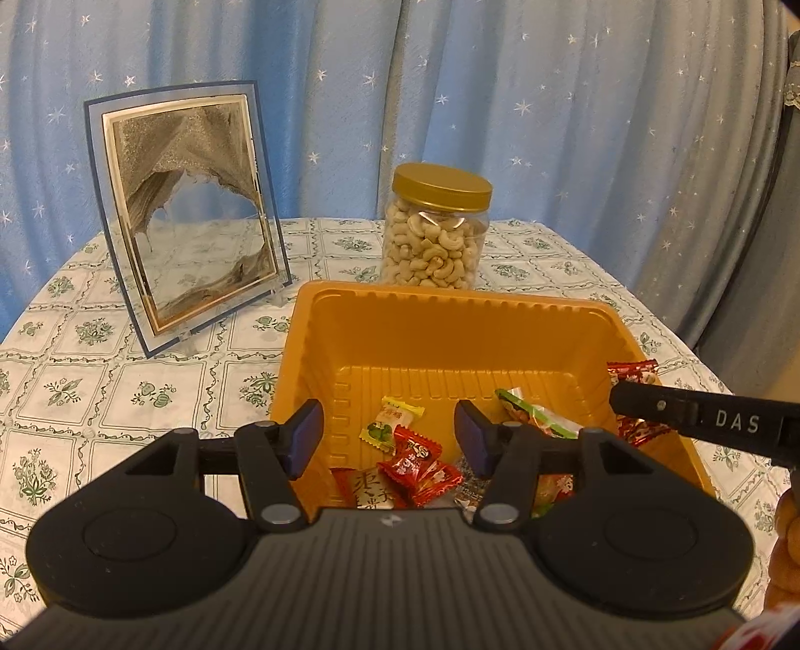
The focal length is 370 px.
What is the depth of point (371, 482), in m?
0.195
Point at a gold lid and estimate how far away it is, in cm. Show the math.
Position in the image: (442, 187)
Edges: (393, 178), (490, 197)
Apparent size = √((490 - 393)² + (197 - 178)²) = 99 px
Real size ≈ 8.8 cm
Depth = focal length × real size / apparent size = 370 × 8.8 / 99 = 32.9 cm
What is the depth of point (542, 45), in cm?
48.1
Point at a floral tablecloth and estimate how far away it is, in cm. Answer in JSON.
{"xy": [100, 390], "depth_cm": 23.9}
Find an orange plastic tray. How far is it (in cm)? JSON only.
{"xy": [450, 320], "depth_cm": 29.0}
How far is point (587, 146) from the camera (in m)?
0.680
